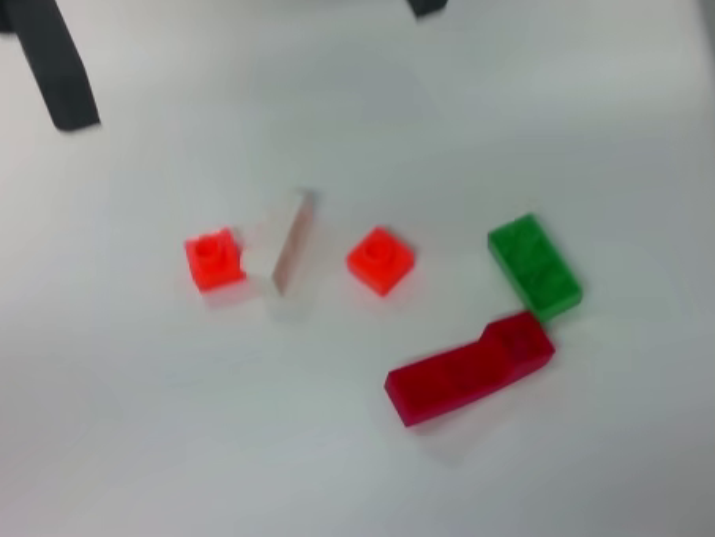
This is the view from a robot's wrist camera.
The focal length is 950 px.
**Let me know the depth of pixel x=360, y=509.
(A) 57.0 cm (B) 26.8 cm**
B

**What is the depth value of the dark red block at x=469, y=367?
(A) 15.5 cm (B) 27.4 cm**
B

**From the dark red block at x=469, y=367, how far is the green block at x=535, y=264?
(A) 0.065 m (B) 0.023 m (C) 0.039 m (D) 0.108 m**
C

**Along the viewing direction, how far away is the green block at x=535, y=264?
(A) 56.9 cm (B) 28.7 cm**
B

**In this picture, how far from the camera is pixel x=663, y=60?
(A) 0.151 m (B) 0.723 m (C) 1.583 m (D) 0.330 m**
D

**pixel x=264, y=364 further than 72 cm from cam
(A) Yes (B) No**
B

